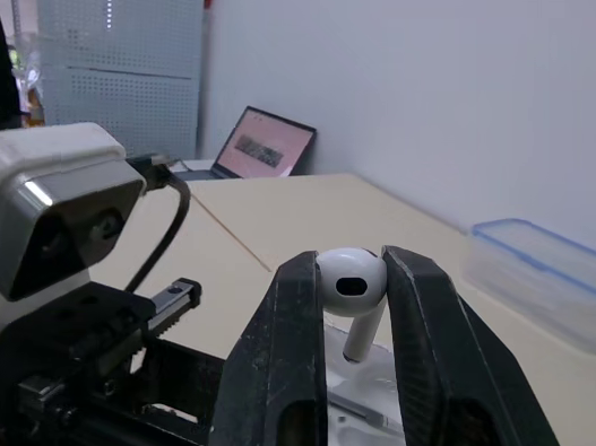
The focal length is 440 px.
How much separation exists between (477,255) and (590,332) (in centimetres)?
15.5

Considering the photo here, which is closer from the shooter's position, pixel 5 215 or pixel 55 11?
pixel 5 215

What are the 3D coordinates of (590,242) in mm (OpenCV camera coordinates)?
(409, 27, 591)

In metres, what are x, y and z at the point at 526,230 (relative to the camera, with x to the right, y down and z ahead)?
(0.336, 0.012, 0.629)

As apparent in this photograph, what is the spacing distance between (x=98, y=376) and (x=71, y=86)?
1144 mm

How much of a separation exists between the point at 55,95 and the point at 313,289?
121.9 cm

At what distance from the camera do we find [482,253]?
1.860 ft

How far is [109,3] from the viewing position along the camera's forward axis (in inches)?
41.71

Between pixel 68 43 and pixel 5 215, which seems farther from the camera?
pixel 68 43

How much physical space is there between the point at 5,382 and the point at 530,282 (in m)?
0.535

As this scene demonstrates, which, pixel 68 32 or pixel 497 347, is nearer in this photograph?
pixel 497 347

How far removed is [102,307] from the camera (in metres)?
0.159

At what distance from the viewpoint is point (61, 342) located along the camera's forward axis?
138 millimetres

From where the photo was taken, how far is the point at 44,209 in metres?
0.115

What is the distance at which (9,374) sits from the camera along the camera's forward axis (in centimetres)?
13.2

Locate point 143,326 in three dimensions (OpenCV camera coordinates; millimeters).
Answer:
(-56, 38, 161)

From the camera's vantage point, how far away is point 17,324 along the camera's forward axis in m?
0.143

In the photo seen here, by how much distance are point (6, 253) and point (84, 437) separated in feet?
0.181

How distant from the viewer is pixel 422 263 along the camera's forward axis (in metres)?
0.088

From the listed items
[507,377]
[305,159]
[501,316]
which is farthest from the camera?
[305,159]

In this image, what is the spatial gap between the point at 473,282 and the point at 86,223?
1.814 feet

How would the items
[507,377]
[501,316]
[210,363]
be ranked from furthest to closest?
[501,316]
[210,363]
[507,377]

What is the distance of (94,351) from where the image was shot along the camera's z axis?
13.9cm
